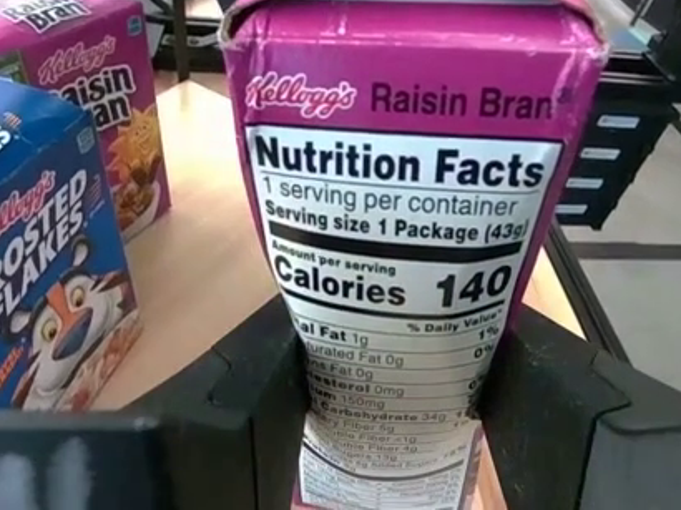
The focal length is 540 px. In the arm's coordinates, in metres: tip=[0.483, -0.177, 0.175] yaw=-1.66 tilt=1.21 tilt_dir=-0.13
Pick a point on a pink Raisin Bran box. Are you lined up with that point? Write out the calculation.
Pink Raisin Bran box: pixel (401, 161)
Going straight down, the gripper lands at: (395, 308)
Error right in the image ≈ -0.009 m
Error up in the image ≈ -0.018 m (as if seen from straight overhead; perspective puts the point's pixel above the landing spot)
Image right, in the arm's axes = (cos(yaw), sin(yaw)) = (cos(-1.66), sin(-1.66)) = (-0.089, -0.996)
Image up, in the arm's axes = (-sin(yaw), cos(yaw)) = (0.996, -0.089)
Move = error right * image right + error up * image up = -0.009 * (-0.089, -0.996) + (-0.018) * (0.996, -0.089) = (-0.017, 0.011) m
Goal = tip + move = (0.483, -0.177) + (-0.017, 0.011) = (0.466, -0.166) m
Distance to move = sqrt((-0.017)^2 + 0.011^2) = 0.02025 m
Lined up (within 0.02 m)? 0.02025 >= 0.02, so no
